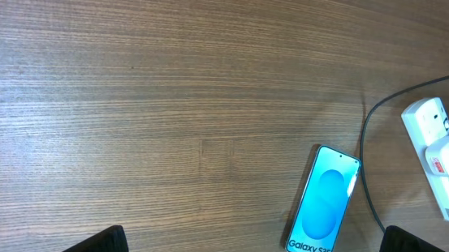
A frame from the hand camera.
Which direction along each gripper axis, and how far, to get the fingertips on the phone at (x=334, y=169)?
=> It's 4.1 inches right, 4.3 inches down and 9.1 inches forward in the gripper's frame.
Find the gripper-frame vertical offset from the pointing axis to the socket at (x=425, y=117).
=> Move the gripper 2.1 inches down.
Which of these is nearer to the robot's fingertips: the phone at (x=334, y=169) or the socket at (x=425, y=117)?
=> The phone, it's closer.
